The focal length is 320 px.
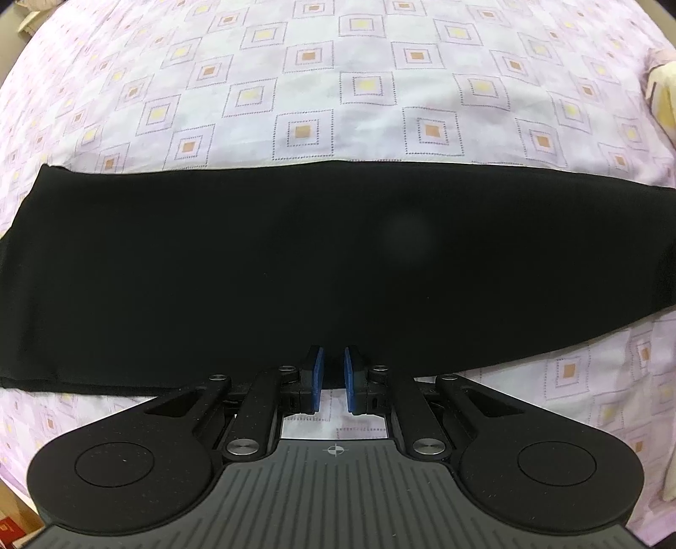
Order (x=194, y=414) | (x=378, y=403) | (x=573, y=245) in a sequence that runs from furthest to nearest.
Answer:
(x=573, y=245) → (x=378, y=403) → (x=194, y=414)

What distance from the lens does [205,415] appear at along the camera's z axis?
0.239ft

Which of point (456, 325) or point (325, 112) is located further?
point (325, 112)

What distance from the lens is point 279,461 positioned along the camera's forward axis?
0.058m

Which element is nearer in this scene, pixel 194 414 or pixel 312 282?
pixel 194 414

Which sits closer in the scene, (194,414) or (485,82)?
(194,414)

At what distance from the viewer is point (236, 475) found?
0.052 m

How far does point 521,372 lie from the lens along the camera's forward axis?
159 millimetres

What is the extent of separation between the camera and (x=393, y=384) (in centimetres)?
9.3

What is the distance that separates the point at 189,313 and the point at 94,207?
0.125 m

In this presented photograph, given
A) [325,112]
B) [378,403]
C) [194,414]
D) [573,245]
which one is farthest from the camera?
[325,112]

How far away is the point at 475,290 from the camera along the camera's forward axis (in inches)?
6.31

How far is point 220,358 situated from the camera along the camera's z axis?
0.167 metres

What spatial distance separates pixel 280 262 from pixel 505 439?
138 millimetres

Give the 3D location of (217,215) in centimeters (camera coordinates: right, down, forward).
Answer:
(-7.0, -4.1, 17.4)

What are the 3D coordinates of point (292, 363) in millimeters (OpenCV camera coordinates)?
(-23, 41, 162)

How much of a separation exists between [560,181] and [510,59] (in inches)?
4.68

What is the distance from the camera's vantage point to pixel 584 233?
0.516ft

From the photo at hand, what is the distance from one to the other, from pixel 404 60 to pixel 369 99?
0.052 meters

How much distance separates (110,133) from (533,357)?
37.7cm

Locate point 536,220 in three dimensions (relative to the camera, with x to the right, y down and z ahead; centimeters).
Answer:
(12.1, -3.9, 16.1)

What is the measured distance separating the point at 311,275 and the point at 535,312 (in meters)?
0.130

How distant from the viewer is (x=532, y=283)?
158 mm
